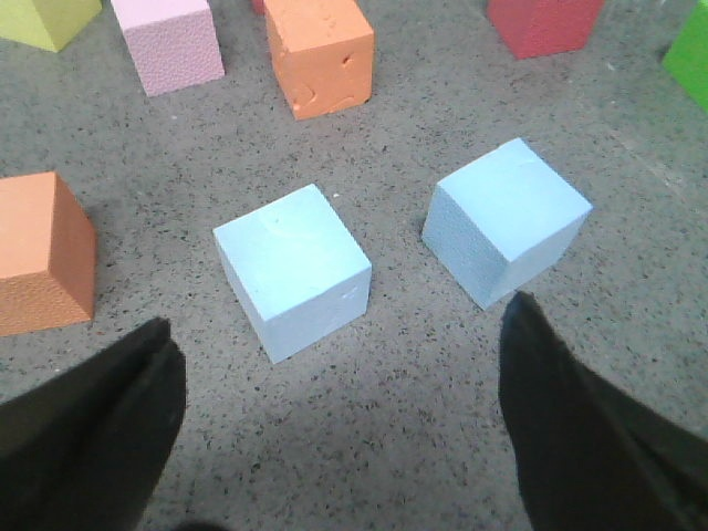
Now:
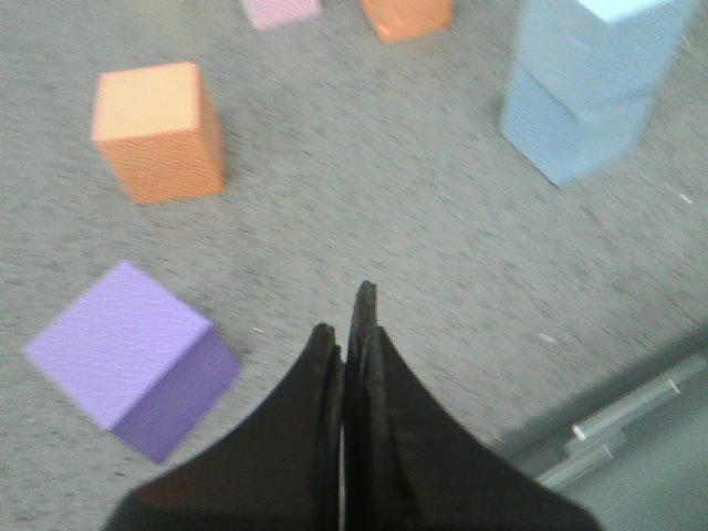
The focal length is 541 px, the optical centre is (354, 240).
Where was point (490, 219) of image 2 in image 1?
[408, 354]
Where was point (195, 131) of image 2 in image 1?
[46, 274]
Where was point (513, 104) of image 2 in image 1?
[434, 219]
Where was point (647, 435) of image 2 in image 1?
out of view
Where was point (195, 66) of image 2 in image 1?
[52, 176]
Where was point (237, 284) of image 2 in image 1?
hidden
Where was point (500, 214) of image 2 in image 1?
[419, 346]
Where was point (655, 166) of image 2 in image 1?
[582, 284]
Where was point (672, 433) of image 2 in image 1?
out of view
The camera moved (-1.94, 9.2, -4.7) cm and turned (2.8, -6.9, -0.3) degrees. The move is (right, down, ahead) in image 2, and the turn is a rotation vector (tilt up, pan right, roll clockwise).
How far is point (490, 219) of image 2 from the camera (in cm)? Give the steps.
Match in image 1: (408, 354)
Lens distortion: small
Without the rotation = (408, 354) rotated by (-2.8, 6.9, 0.3) degrees = (475, 385)
Shift in y = 385 − 219 = 166 px
Pixels from centre = 385 − 240 = 145 px
Depth = (focal length × move down − pixels from centre × move ahead) / shift = (541 × 9.2 − 145 × (-4.7)) / 166 = (4977.2 − (-681.5)) / 166 = 5658.7 / 166 = 34.1 cm
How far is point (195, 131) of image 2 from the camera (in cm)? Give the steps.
Match in image 1: (46, 274)
Lens distortion: small
Without the rotation = (46, 274) rotated by (-2.8, 6.9, 0.3) degrees = (126, 297)
Shift in y = 297 − 131 = 166 px
Pixels from centre = 297 − 240 = 57 px
Depth = (focal length × move down − pixels from centre × move ahead) / shift = (541 × 9.2 − 57 × (-4.7)) / 166 = (4977.2 − (-267.9)) / 166 = 5245.1 / 166 = 31.6 cm
